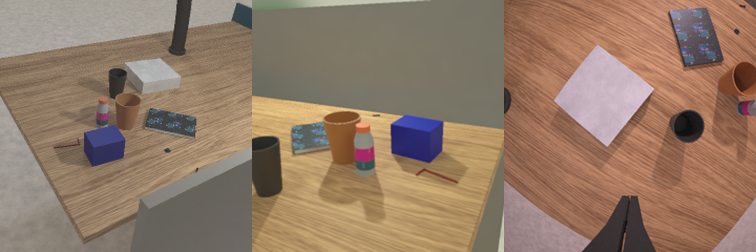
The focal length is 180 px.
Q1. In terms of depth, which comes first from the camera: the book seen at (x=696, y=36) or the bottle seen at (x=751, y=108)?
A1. the bottle

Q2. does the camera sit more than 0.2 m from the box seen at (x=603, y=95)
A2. yes

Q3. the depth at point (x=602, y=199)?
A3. approx. 0.502 m

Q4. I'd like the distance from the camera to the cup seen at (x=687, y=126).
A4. approx. 0.456 m

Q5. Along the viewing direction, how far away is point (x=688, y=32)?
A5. approx. 0.435 m

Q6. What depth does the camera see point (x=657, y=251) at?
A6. approx. 0.512 m

